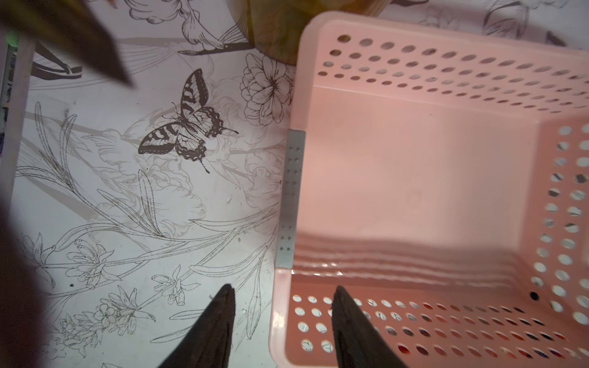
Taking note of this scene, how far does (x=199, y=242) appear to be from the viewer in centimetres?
20.4

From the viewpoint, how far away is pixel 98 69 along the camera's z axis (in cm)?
18.2

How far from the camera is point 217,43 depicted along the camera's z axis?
0.190 metres

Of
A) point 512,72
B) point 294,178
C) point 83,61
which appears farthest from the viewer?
point 83,61

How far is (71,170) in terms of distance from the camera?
18.7cm

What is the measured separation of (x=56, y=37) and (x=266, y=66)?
181 millimetres

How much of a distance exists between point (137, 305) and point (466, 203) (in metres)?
0.356

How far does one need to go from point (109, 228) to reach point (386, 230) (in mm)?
275

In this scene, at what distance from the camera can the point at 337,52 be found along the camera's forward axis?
149 mm

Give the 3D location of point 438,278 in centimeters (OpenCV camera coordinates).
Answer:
(17.0, 10.2, 22.8)

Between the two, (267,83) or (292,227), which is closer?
(292,227)

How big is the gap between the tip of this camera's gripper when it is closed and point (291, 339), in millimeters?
79

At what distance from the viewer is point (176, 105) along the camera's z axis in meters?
0.191

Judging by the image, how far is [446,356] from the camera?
15.4 centimetres

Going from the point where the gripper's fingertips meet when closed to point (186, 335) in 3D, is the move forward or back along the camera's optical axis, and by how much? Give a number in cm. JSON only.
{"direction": "back", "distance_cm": 3.0}

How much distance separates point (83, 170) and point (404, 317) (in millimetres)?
316

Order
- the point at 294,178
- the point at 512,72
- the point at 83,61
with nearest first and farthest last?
the point at 294,178 < the point at 512,72 < the point at 83,61

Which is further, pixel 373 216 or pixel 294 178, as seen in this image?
pixel 373 216

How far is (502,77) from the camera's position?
0.161 m

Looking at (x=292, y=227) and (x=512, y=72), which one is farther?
(x=512, y=72)

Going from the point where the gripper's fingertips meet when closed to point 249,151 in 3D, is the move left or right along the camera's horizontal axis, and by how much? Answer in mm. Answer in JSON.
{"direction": "left", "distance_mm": 34}

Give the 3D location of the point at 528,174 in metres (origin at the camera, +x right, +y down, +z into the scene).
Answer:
(0.269, -0.006, 0.227)

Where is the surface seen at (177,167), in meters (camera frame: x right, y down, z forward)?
(-0.101, -0.012, 0.196)

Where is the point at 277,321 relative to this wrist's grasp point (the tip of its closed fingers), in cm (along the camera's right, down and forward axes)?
(-0.5, 3.3, 3.4)

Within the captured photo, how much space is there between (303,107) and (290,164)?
0.032m

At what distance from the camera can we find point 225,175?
0.200 metres

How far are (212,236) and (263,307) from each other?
88 millimetres
